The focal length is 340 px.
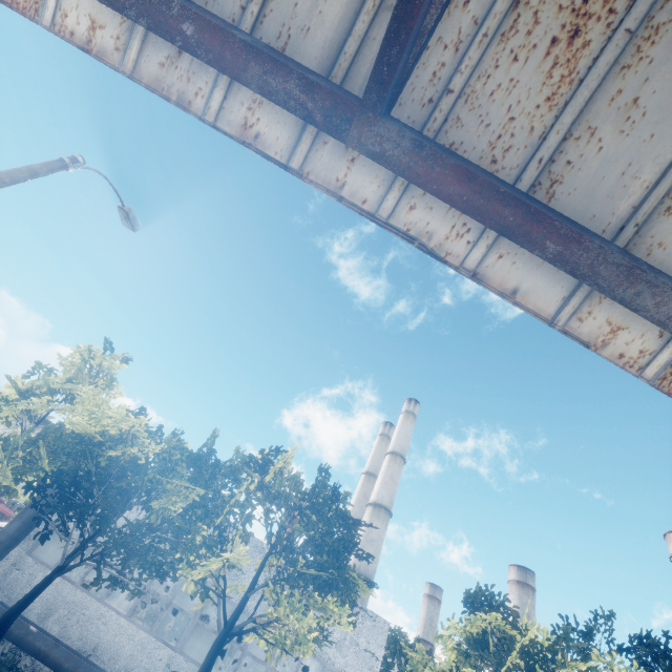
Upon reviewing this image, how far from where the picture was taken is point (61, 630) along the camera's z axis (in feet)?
45.8

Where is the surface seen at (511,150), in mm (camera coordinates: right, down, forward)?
(506, -533, 966)

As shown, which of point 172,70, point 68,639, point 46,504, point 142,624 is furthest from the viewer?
point 142,624

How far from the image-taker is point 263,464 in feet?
48.9

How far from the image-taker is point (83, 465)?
11.9 m

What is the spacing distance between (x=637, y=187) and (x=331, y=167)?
87cm

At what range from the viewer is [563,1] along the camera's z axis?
2.90 feet

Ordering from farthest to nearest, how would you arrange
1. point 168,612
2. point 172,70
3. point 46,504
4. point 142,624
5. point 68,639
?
1. point 168,612
2. point 142,624
3. point 68,639
4. point 46,504
5. point 172,70

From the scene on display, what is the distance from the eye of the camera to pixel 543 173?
965 millimetres

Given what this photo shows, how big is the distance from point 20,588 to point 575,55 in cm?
2257

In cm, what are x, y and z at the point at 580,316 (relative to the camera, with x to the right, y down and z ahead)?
(74, -6, 102)

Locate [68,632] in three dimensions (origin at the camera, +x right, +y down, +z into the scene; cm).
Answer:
(-1113, 1236, 1400)

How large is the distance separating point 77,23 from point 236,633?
1524cm

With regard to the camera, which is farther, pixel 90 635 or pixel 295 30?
pixel 90 635

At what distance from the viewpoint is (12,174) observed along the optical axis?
6660 millimetres

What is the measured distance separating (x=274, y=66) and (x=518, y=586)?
99333mm

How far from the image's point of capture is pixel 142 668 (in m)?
14.1

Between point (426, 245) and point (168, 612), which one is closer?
point (426, 245)

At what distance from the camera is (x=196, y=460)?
39.3 feet

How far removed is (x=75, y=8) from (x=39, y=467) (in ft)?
48.3

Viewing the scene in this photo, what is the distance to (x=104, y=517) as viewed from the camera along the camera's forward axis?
35.1 ft

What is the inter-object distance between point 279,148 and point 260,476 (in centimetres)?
1507

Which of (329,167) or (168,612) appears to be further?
(168,612)
